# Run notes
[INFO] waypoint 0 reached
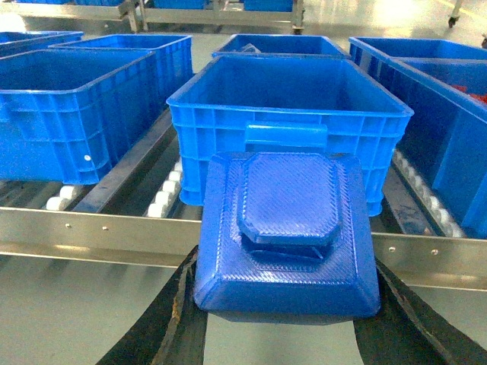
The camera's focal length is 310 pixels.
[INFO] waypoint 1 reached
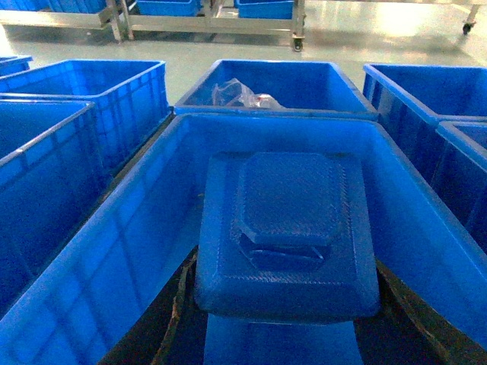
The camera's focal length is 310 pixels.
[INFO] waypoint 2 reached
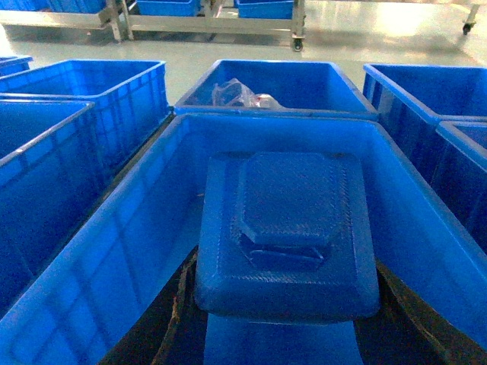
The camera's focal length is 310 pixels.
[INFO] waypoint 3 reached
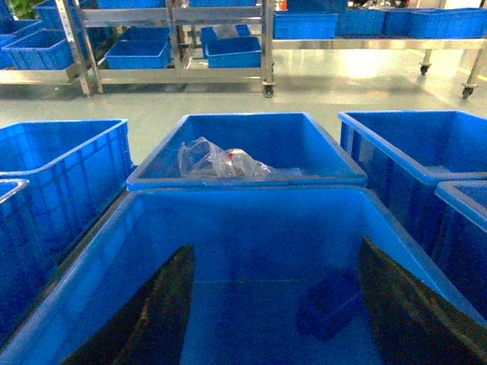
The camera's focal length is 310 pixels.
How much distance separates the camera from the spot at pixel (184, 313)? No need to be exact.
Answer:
approx. 4 inches
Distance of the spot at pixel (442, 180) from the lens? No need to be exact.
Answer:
approx. 17 inches
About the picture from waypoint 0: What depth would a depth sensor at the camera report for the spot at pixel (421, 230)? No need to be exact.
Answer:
approx. 17 inches
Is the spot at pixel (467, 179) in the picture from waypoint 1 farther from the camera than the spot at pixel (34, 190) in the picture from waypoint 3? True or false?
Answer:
false
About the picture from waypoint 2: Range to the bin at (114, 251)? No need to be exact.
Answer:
approx. 11 inches
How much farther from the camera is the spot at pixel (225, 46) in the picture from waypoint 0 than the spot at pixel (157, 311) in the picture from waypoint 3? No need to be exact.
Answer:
32 inches
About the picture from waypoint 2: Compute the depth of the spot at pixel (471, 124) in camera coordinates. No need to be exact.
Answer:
approx. 19 inches
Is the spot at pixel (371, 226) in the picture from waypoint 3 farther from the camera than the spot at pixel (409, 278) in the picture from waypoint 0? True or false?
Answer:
false
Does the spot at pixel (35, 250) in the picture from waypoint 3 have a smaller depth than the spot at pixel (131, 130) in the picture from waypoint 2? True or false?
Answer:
true
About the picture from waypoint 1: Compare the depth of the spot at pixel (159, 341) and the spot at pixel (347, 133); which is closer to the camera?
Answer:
the spot at pixel (159, 341)
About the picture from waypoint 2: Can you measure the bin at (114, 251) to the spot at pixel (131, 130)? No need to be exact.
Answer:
approx. 21 inches
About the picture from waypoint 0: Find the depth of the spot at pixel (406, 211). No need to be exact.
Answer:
approx. 18 inches
